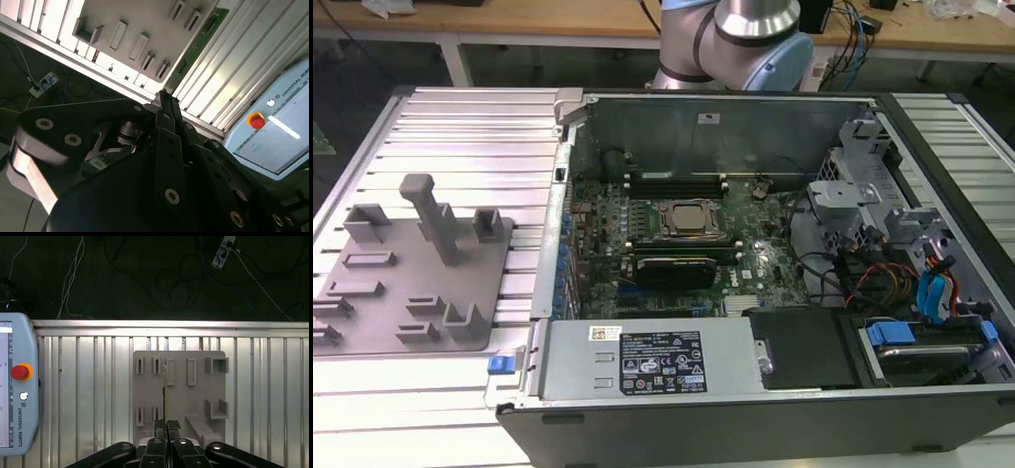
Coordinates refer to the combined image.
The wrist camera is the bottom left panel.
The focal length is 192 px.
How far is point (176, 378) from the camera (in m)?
0.426
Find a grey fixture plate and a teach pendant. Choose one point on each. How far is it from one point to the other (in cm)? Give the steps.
Grey fixture plate: at (193, 399), depth ≈ 42.6 cm
Teach pendant: at (17, 381), depth ≈ 39.0 cm
Difference in the image plane ≈ 37.3 cm
Depth difference = 42.6 - 39.0 = 3.6 cm
Distance = √(difference in the image plane² + depth difference²) = √(37.3² + 3.6²) = 37.5 cm
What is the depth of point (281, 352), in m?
0.441
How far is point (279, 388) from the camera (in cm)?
43.9
